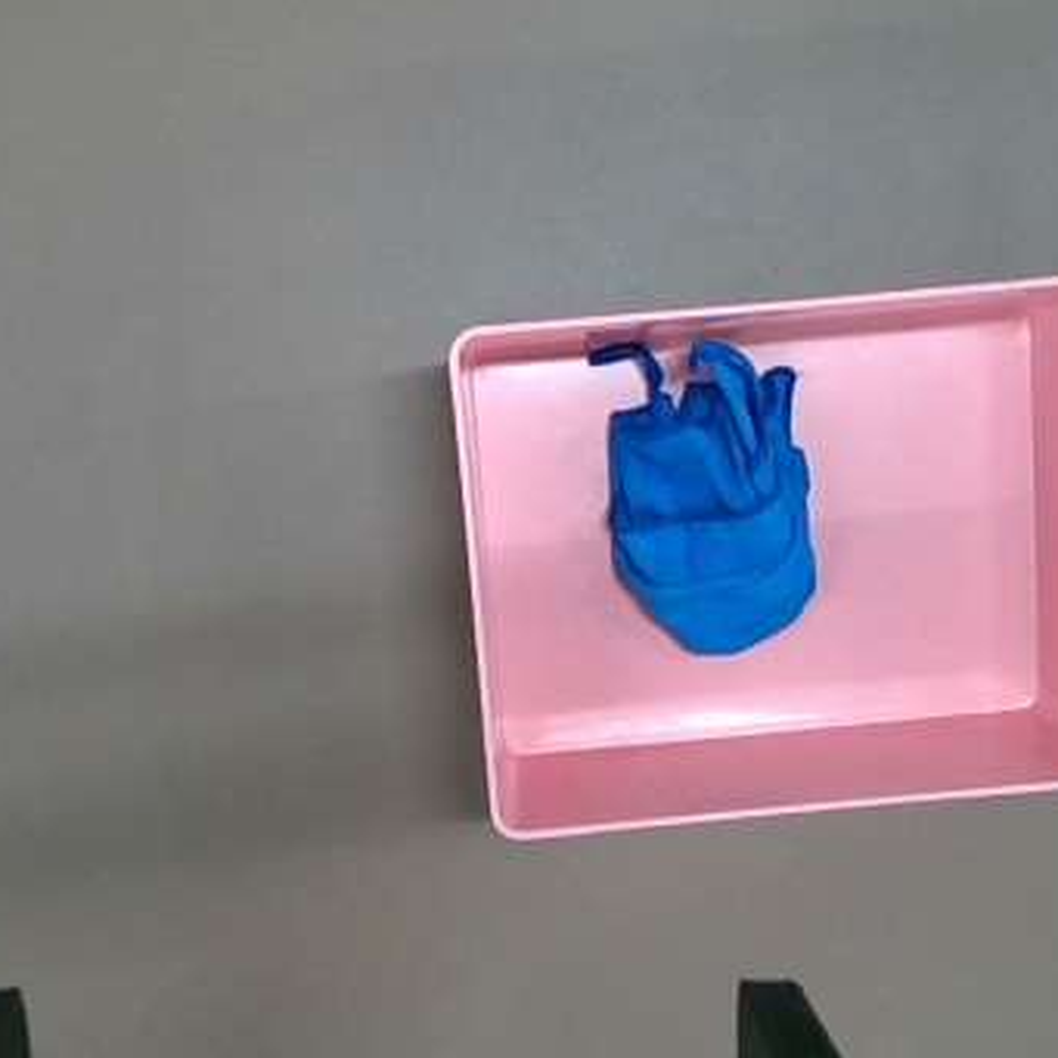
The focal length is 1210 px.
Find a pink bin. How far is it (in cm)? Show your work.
Pixel: (829, 777)
Endpoints: (798, 306), (840, 804)
Span in pixels = √((840 - 798)² + (804 - 306)²) = 500 px
Real span ≈ 25.4 cm
Depth = focal length × real span / span in pixels = 1210 × 25.4 / 500 = 61.5 cm
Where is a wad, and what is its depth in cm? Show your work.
Pixel: (712, 535)
Endpoints: (610, 506), (810, 484)
Span in pixels = √((810 - 610)² + (506 - 484)²) = 201 px
Real span ≈ 10.3 cm
Depth = focal length × real span / span in pixels = 1210 × 10.3 / 201 = 62.0 cm
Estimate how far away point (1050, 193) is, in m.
0.623
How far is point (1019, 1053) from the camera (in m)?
0.696
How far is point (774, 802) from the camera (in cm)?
57.9
